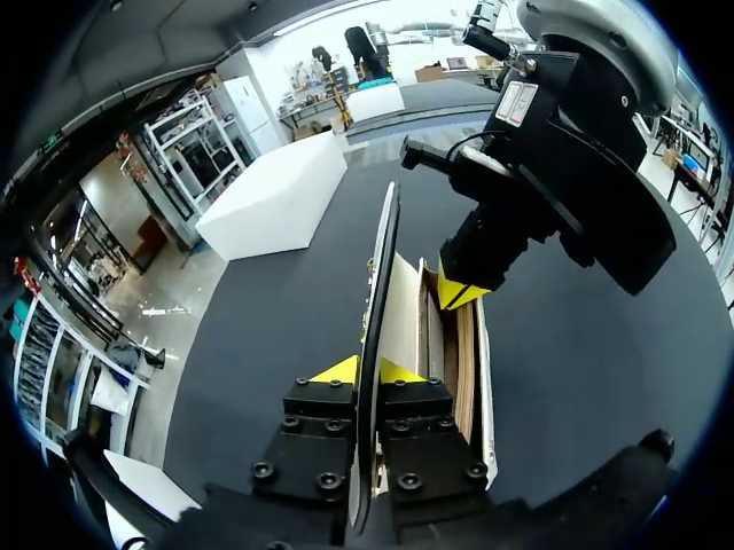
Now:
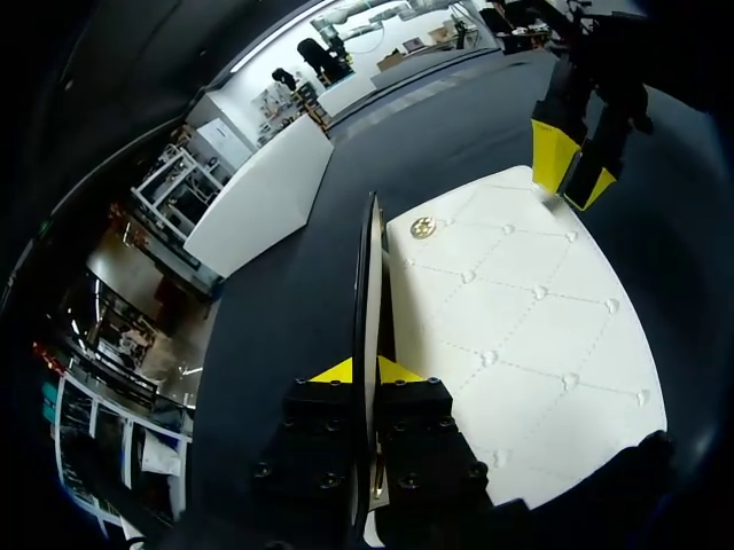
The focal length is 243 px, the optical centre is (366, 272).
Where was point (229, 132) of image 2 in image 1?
[254, 93]
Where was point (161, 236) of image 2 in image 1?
[160, 178]
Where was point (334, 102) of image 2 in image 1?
[361, 108]
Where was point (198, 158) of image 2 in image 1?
[217, 110]
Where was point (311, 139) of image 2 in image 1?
[329, 164]
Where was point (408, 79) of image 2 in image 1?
[435, 111]
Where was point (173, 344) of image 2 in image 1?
[142, 282]
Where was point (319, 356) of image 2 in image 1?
[299, 363]
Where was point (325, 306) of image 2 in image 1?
[309, 328]
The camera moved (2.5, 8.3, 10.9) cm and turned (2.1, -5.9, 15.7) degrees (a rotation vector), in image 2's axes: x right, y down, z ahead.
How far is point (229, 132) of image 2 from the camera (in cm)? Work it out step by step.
Same point in image 1: (254, 93)
Lens distortion: too large to triangulate
Depth ≈ 386.9 cm
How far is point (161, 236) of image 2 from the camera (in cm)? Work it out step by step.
Same point in image 1: (160, 178)
Lens distortion: too large to triangulate
Depth ≈ 233.9 cm
